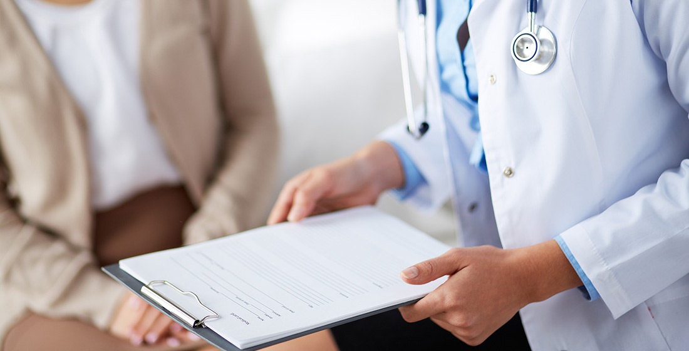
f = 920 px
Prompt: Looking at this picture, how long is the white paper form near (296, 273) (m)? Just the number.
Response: 0.307

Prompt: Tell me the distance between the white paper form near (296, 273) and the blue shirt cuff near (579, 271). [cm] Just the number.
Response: 26.7

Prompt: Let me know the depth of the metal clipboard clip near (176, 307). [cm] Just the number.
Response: 80.2

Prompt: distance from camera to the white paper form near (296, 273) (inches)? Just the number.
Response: 34.4

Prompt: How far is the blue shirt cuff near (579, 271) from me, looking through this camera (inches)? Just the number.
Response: 34.0

